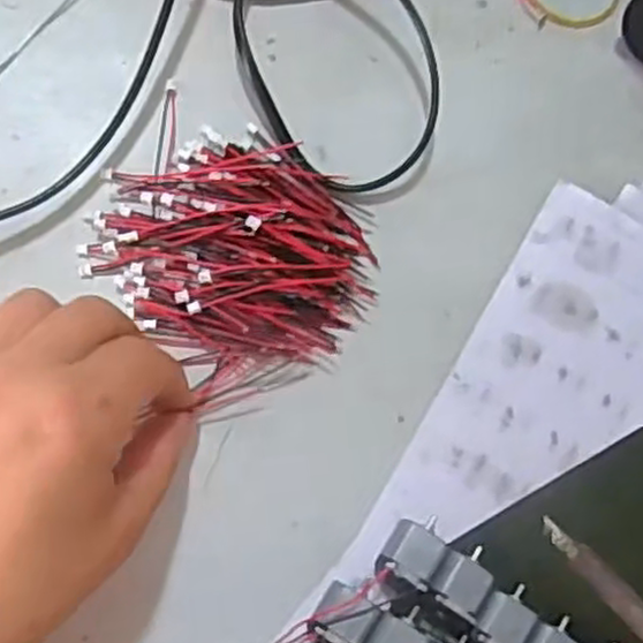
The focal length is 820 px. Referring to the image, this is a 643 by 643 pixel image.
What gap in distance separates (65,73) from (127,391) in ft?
0.474

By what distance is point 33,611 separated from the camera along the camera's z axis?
0.210m

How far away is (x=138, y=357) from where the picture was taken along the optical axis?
24.8 cm

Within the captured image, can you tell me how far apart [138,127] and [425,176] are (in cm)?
11.2

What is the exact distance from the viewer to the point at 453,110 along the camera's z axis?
340mm

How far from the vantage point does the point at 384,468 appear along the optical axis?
30.7cm

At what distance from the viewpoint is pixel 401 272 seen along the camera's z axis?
32.2 centimetres

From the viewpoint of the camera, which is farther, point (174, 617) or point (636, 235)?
point (636, 235)

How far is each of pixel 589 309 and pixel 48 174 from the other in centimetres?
21.0

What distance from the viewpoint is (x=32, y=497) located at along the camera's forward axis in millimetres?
207

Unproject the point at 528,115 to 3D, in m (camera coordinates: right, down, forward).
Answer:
(0.080, -0.080, 0.345)

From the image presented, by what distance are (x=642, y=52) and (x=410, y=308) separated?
13.7cm

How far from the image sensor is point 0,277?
0.967 feet

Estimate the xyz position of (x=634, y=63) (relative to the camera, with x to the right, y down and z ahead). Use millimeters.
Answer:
(123, -101, 355)

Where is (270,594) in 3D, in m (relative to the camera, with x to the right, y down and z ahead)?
(-0.018, 0.099, 0.291)

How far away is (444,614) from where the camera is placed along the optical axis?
28.4cm

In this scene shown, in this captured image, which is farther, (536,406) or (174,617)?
(536,406)

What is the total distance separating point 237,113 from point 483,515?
17.7cm

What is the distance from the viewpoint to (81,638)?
0.273 meters

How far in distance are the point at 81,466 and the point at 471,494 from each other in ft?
0.506
